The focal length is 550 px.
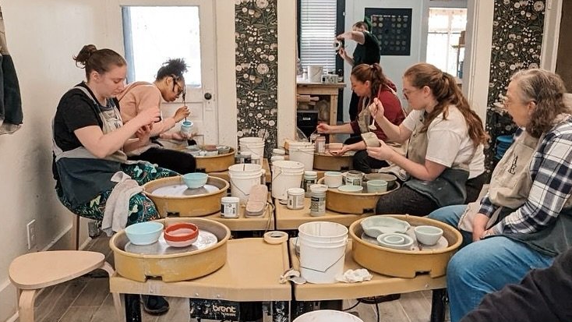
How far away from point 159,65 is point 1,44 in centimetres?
217

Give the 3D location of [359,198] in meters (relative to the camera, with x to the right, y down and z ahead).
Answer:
(0.32, 0.16, 2.33)

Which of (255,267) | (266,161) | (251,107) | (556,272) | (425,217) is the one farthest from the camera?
(251,107)

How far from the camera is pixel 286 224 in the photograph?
7.46 ft

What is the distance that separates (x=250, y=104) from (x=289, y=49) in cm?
58

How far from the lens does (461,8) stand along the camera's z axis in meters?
8.12

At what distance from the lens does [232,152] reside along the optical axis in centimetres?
355

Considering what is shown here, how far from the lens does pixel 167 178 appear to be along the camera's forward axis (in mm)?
2656

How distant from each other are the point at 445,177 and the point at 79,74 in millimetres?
2747

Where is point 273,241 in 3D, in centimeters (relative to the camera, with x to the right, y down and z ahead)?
(-4, 29, 201)

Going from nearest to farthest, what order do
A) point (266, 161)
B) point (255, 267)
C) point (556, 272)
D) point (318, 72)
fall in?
point (556, 272) < point (255, 267) < point (266, 161) < point (318, 72)

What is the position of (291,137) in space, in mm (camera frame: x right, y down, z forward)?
(59, -202, 4723)

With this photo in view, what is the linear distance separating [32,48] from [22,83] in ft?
0.78

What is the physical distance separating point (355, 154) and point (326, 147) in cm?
29

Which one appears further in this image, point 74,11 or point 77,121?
point 74,11

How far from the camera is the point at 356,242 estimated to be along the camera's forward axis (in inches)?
72.7

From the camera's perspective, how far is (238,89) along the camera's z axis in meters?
4.71

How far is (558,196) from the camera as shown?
6.40 ft

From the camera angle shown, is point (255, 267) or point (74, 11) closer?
point (255, 267)

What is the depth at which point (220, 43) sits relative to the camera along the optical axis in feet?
15.1

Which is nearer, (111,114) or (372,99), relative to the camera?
(111,114)

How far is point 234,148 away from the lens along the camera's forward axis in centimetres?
376

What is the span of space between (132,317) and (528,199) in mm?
1546
